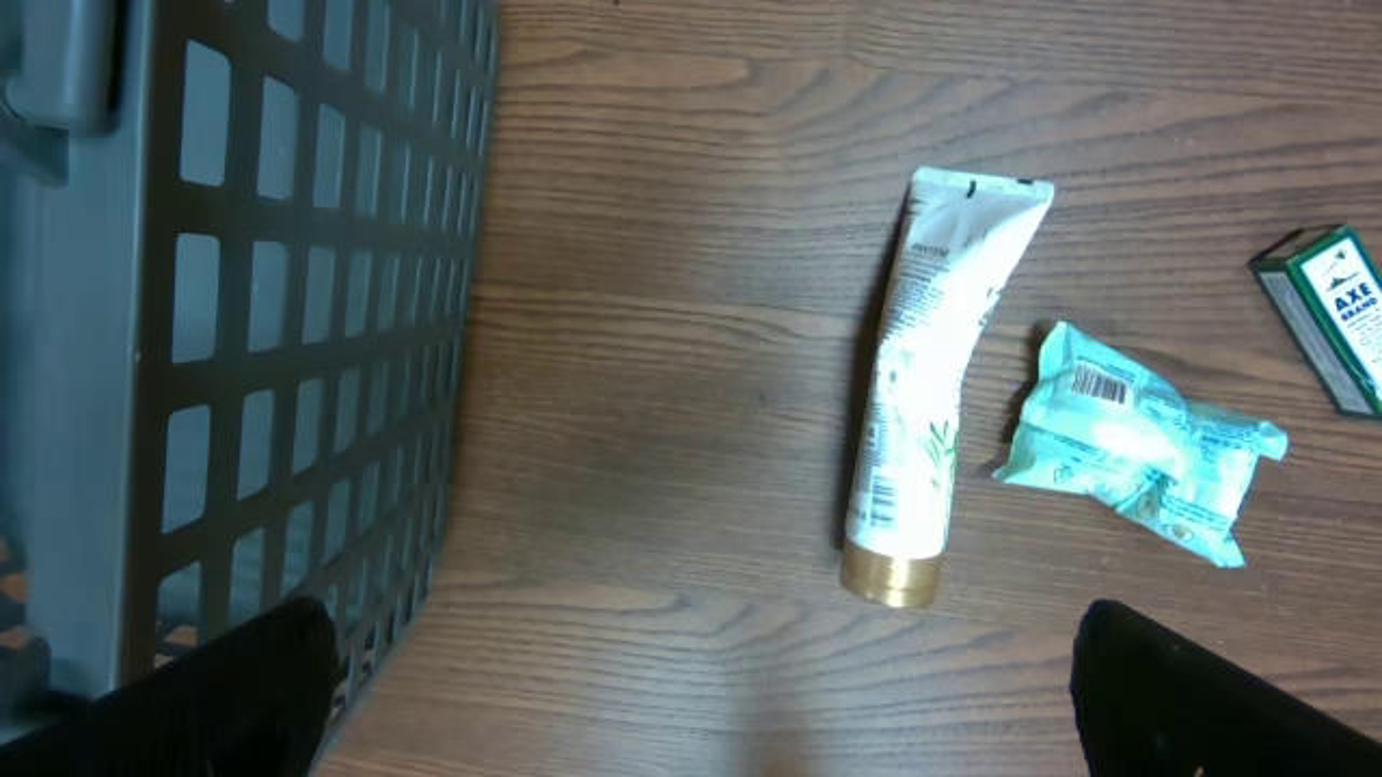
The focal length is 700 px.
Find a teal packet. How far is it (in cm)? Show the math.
Pixel: (1130, 445)
Opposite edges: (1121, 513), (1170, 386)
Size in the image = sqrt((1170 - 1121)^2 + (513 - 386)^2) = 136 px
True size ≈ 6.5 cm
Distance from the camera = focal length * true size / size in the image = 700 * 6.5 / 136 = 33.5 cm
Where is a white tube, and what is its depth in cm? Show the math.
Pixel: (972, 219)
Opposite edges: (861, 594), (985, 176)
Size in the image = sqrt((985 - 861)^2 + (594 - 176)^2) = 436 px
True size ≈ 20.4 cm
Distance from the camera = focal length * true size / size in the image = 700 * 20.4 / 436 = 32.8 cm
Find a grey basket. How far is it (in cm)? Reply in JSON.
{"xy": [242, 247], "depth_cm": 15.5}
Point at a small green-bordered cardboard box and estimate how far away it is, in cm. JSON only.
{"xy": [1318, 270], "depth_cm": 31.9}
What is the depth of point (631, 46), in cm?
35.1
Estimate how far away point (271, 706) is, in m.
0.074
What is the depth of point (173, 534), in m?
0.144
